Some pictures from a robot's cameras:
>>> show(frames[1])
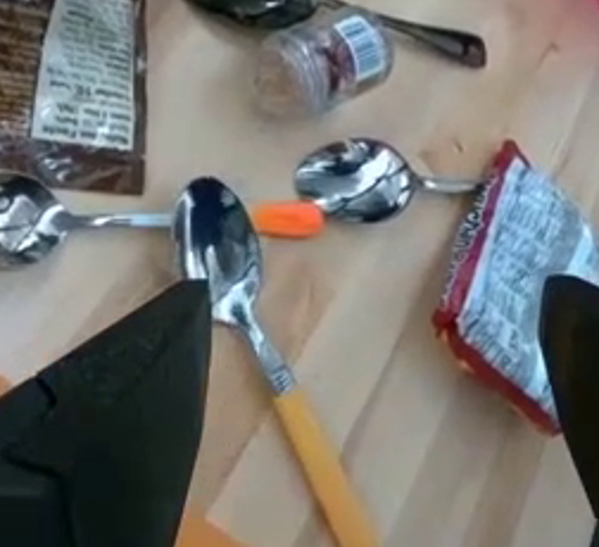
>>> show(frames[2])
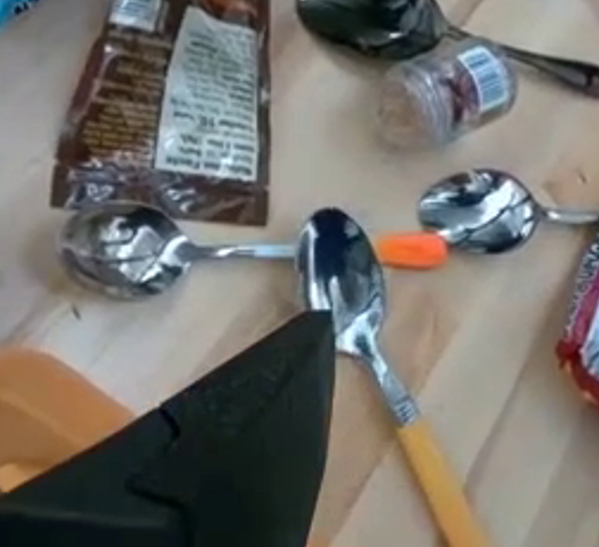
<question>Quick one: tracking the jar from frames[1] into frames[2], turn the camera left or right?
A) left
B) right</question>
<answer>B) right</answer>
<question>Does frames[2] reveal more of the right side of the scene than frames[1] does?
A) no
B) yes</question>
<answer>A) no</answer>
